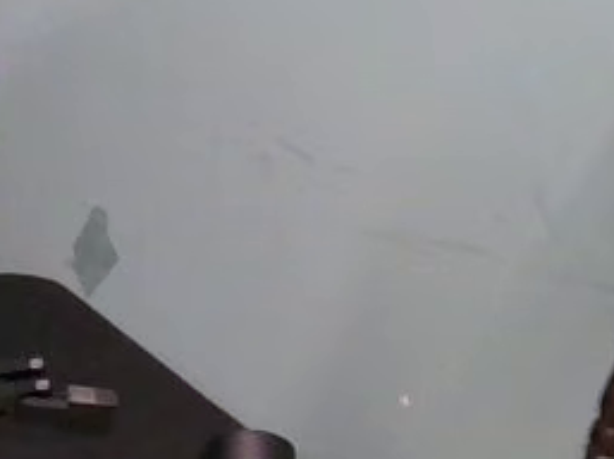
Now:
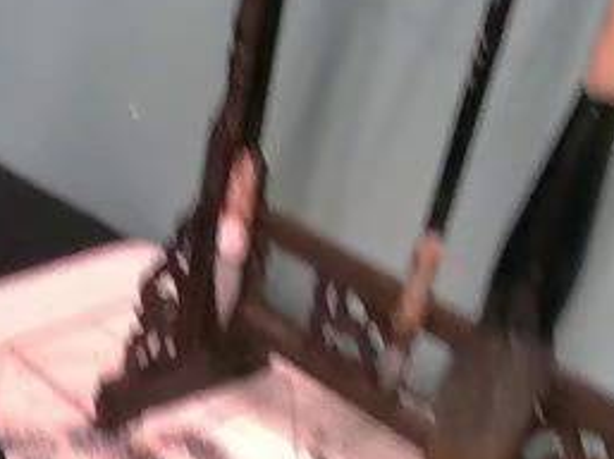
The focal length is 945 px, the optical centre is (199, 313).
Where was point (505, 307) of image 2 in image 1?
out of view
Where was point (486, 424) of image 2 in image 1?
out of view
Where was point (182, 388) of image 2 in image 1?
out of view
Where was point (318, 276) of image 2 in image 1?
out of view
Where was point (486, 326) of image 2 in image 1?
out of view
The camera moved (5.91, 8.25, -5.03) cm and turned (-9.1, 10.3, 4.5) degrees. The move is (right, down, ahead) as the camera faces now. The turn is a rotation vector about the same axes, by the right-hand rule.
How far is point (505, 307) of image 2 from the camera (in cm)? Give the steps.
Match in image 1: out of view, so can't triangulate
Depth ~ 28.6 cm
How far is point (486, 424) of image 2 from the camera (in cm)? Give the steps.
Match in image 1: out of view, so can't triangulate
Depth ~ 29.7 cm
